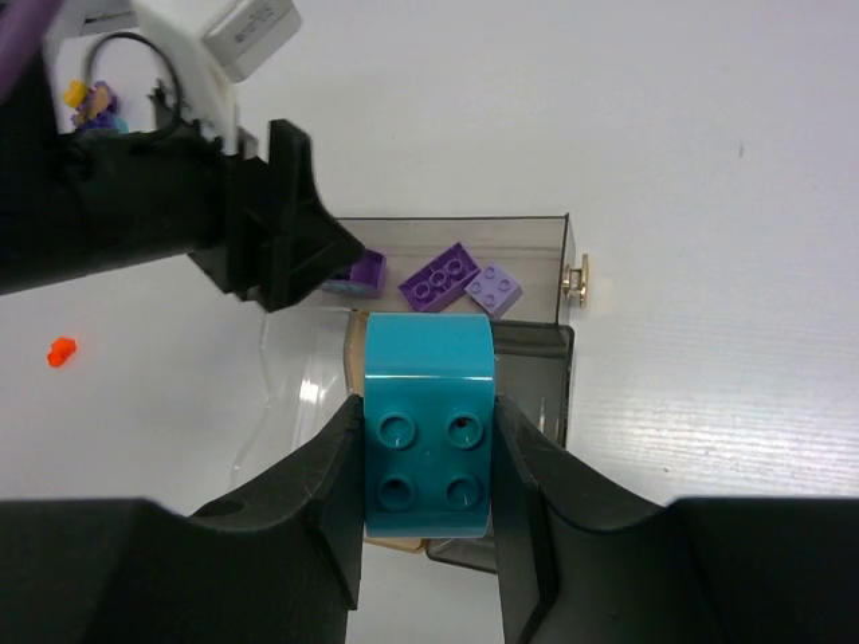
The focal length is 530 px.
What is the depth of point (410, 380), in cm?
12.8
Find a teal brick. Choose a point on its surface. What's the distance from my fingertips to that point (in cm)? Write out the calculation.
Where the fingertips would meet: at (429, 408), depth ≈ 14.9 cm
Teal brick: at (427, 462), depth ≈ 12.9 cm
Forward = object depth - fingertip depth = 12.9 - 14.9 = -2.0 cm
Right of the fingertips ≈ 0.0 cm
Down from the fingertips ≈ 1.0 cm
Straight-line distance = √(forward² + right² + down²) = √((-2.0)² + 0.0² + 1.0²) = 2.2 cm
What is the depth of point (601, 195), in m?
0.421
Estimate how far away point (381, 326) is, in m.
0.137
